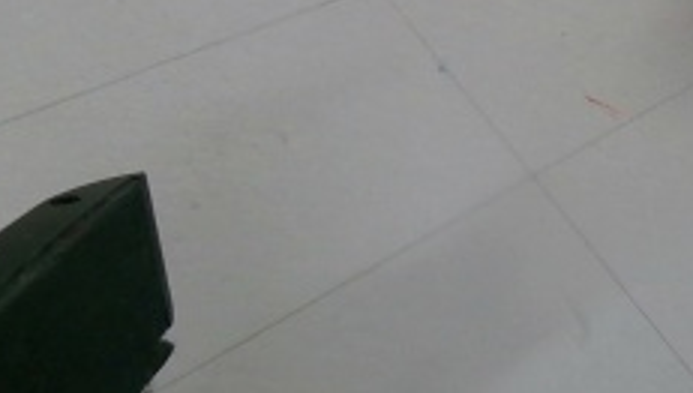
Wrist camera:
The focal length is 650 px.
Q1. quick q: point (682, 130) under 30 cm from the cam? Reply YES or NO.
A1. YES

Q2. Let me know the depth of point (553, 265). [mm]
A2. 189 mm

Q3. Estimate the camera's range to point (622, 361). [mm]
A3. 175 mm

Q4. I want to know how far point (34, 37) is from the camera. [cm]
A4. 22.2 cm

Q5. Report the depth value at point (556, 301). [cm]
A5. 18.4 cm

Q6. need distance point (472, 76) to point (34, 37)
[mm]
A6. 137 mm

